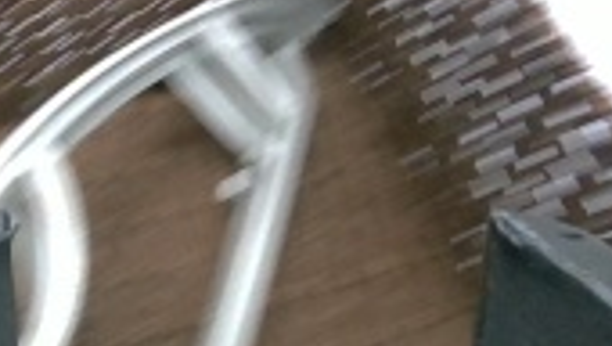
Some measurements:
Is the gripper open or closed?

The gripper is open, with its dark fingers far apart.

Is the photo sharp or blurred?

The photo is blurred, as if the camera was moving.

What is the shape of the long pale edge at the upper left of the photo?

A curved arc

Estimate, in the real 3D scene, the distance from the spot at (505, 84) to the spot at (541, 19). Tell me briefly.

~2.8 cm

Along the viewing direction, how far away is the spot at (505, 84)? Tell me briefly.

25.5 cm, roughly.

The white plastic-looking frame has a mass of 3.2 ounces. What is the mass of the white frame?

The white frame has a mass of 3.2 ounces.

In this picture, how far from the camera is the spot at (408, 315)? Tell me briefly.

The camera is 29.9 cm from the spot at (408, 315).

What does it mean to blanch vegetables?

Boil briefly, then cool in ice water

